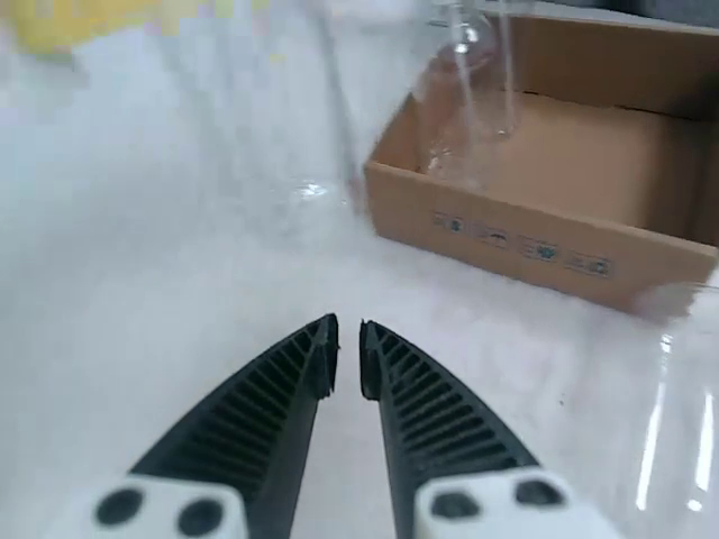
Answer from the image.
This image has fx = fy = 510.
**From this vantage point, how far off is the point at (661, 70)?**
The depth is 290 mm.

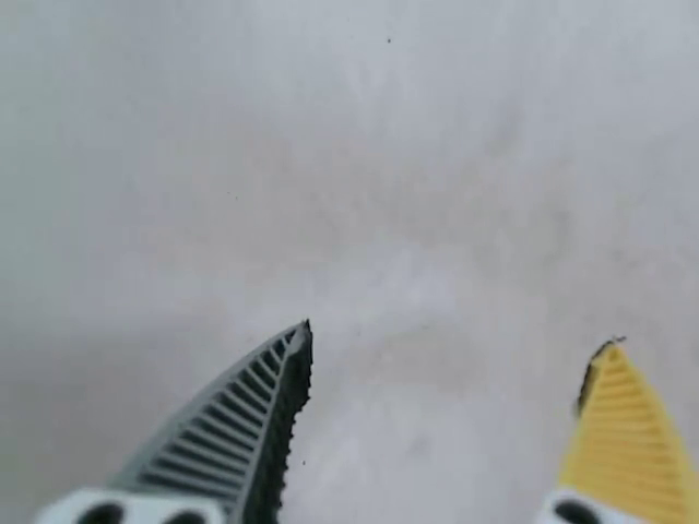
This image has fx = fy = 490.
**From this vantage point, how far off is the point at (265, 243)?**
The depth is 158 mm.

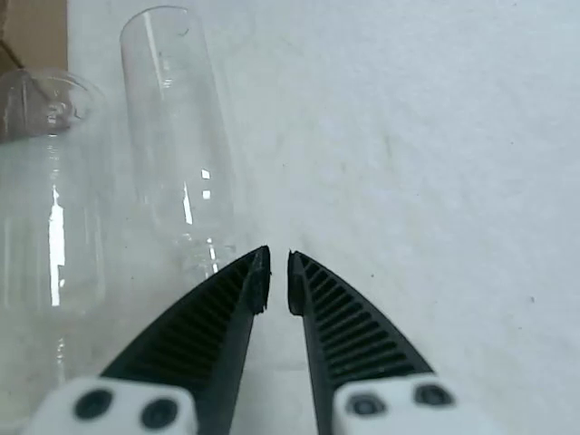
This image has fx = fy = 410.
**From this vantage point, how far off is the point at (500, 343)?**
The depth is 166 mm.

